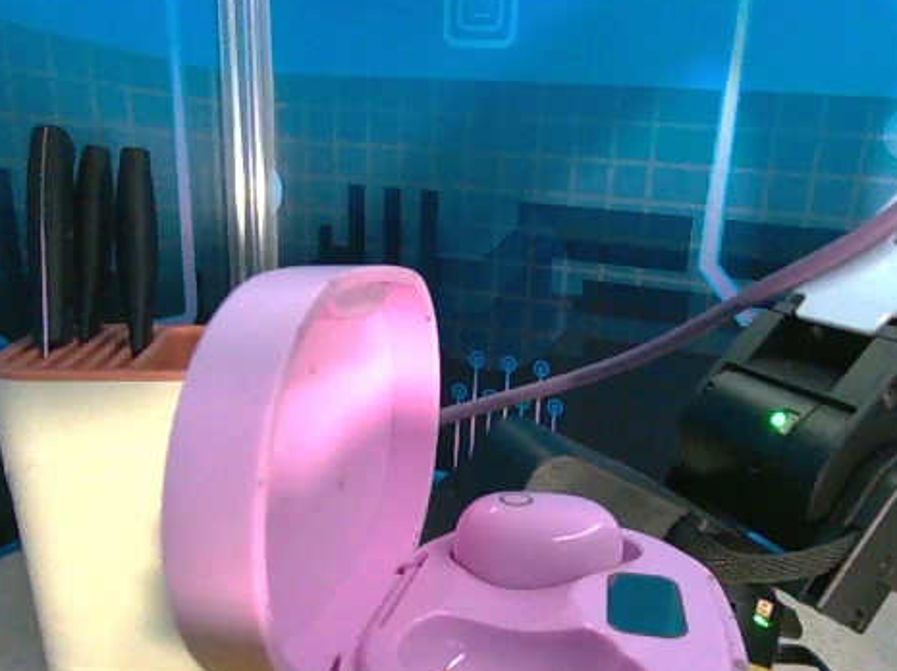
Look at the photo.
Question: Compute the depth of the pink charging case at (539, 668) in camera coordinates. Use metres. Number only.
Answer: 0.07

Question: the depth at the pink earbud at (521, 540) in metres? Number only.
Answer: 0.08

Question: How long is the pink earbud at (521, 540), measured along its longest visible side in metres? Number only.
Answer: 0.02

